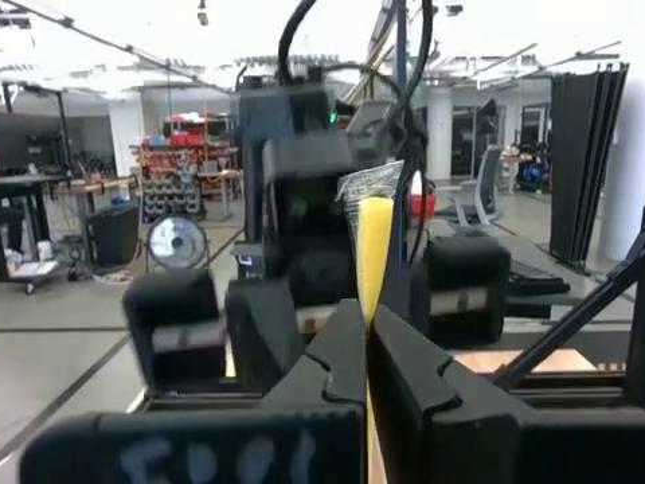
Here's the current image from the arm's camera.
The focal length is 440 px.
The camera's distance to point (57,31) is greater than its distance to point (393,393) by 4.09 metres.
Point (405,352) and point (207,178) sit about 5.24 metres from each other.
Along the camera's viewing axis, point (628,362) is 0.62 metres out.
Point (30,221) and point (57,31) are 1.86 metres apart.
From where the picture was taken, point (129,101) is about 4.76 metres away.
